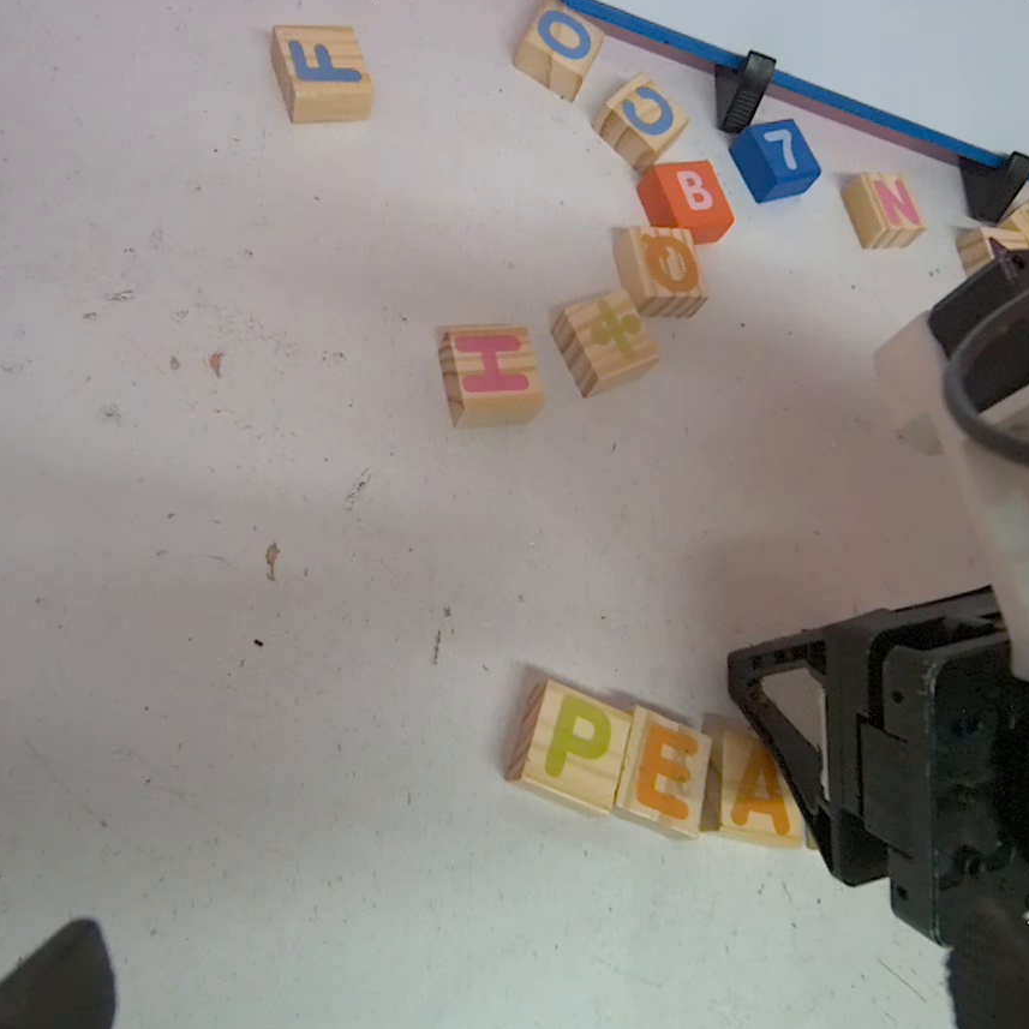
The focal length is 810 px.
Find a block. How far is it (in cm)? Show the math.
Location: (316, 51)
Edges: (276, 75), (366, 71)
Apparent size = √((366 - 276)² + (75 - 71)²) = 90 px
Real size ≈ 3.2 cm
Distance from the camera = focal length × real size / apparent size = 810 × 3.2 / 90 = 28.8 cm
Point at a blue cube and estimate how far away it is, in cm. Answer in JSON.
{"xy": [772, 155], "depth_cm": 35.5}
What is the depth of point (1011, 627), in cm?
19.6
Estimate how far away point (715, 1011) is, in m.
0.24
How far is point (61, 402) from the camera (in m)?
0.24
